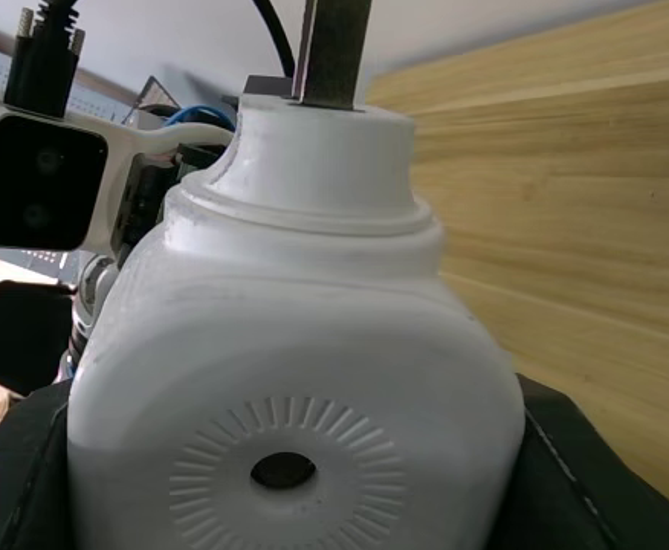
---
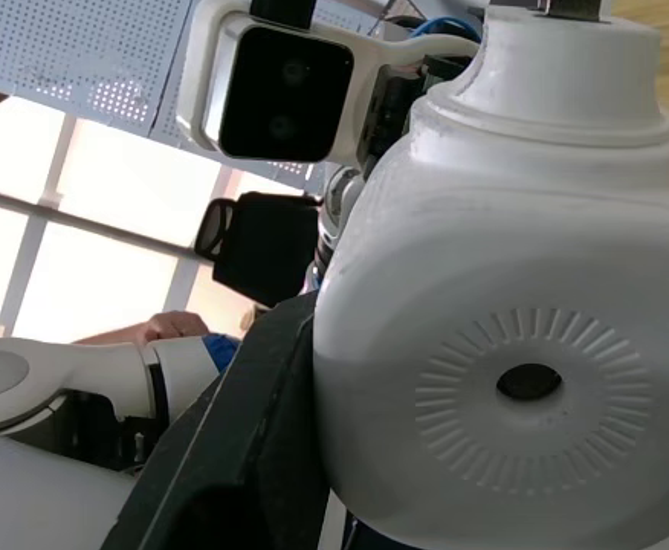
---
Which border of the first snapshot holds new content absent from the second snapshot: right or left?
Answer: right
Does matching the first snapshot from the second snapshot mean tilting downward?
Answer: no
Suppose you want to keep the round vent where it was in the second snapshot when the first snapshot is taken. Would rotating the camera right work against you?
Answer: yes
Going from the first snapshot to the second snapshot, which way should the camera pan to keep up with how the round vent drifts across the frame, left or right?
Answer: right
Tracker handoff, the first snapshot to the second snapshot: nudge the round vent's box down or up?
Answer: up
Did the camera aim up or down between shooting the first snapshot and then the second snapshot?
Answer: down
